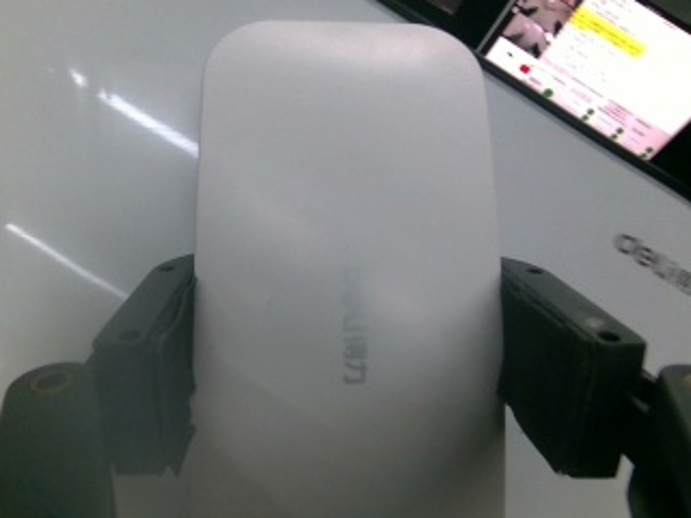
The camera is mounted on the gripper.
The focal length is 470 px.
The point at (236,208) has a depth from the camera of 0.09 m.
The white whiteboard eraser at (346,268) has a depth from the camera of 0.09 m.
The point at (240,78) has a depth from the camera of 0.09 m.
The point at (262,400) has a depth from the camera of 0.08 m.
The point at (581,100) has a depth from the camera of 1.60 m.
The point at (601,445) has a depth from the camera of 0.07 m.
